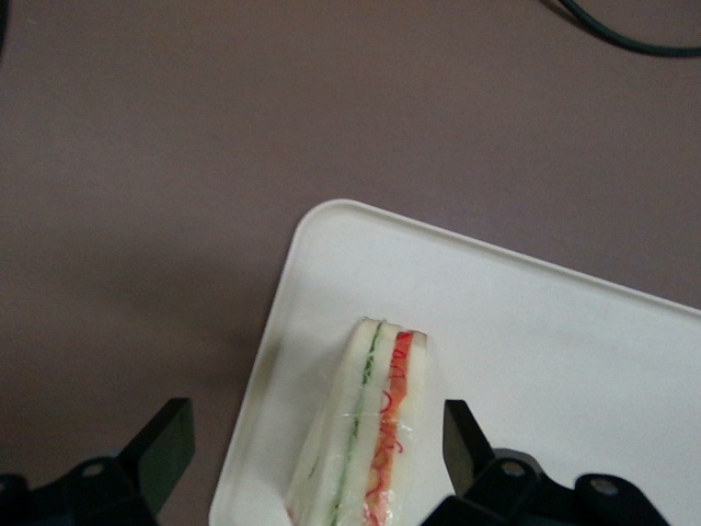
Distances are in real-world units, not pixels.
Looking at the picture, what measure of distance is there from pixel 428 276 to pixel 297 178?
0.385ft

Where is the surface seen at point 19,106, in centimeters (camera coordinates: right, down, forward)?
(-23.4, -11.3, 29.7)

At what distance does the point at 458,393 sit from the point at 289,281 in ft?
0.48

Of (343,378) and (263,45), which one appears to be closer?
(343,378)

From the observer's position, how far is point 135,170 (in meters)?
0.30

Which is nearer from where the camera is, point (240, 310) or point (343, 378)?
point (343, 378)

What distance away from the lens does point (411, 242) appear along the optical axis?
30.4cm

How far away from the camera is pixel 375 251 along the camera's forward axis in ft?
0.99

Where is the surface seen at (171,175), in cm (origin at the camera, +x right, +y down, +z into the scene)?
(-12.9, -6.6, 30.0)

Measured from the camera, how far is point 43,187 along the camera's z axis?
0.30 meters

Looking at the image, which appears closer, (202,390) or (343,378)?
(343,378)

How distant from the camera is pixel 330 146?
304mm

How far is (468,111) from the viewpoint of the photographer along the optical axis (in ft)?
1.00

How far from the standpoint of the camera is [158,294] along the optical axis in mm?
301

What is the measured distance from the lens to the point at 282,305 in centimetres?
30.1

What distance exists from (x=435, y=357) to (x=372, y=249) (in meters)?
0.09

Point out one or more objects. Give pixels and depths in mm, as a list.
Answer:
- cream tray (549, 363): 308 mm
- sandwich (367, 438): 238 mm

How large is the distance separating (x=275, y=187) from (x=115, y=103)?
0.13 m
